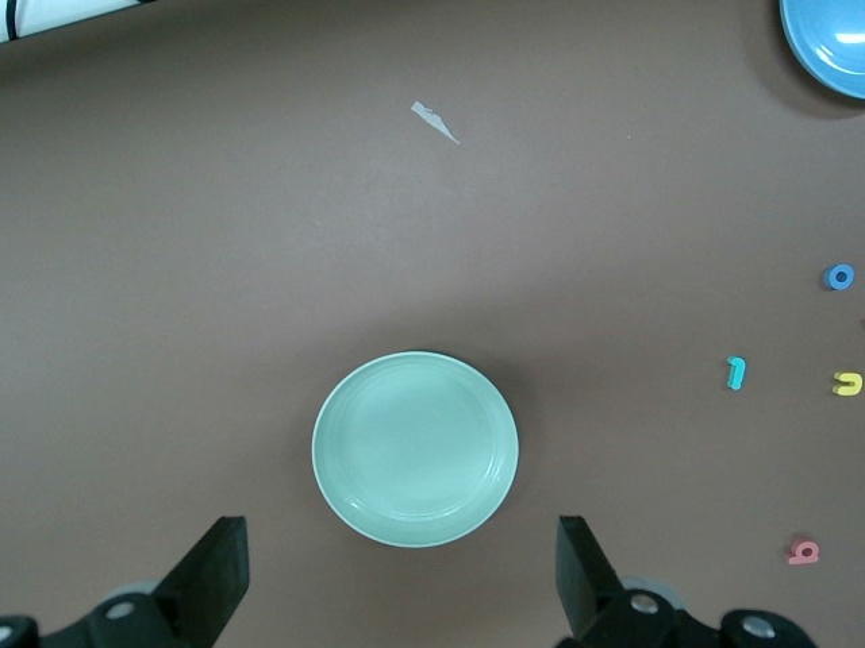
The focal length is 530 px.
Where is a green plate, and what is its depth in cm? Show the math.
Pixel: (415, 448)
Opposite edges: (323, 495), (506, 404)
Span in the image = √((506 - 323)² + (495 - 404)²) = 204 px
True span ≈ 19.8 cm
Distance = focal length × true span / span in the image = 530 × 19.8 / 204 = 51.4 cm
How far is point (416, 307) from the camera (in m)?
0.507
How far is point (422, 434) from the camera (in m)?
0.523
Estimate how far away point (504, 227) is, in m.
0.497
